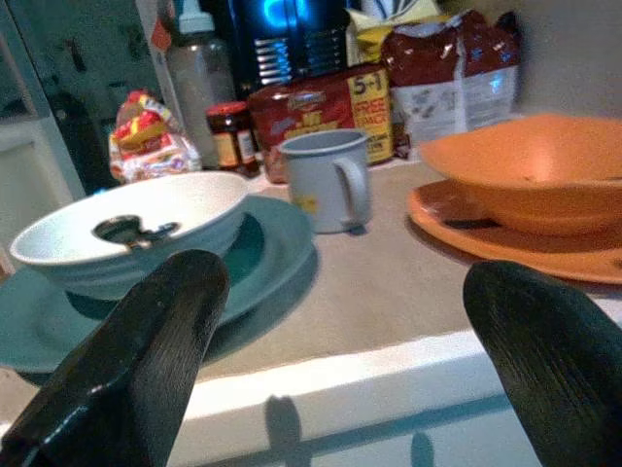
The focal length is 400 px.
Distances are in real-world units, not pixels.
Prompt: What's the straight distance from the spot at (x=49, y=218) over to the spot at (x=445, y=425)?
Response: 32.0 centimetres

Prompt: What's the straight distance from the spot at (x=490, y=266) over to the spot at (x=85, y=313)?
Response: 26.4 centimetres

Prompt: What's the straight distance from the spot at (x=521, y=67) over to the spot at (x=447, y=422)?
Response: 46.5 centimetres

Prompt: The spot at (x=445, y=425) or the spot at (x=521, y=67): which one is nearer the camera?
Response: the spot at (x=445, y=425)

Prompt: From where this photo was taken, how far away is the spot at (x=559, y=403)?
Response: 6.6 centimetres

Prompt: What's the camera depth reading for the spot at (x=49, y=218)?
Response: 30.0 centimetres

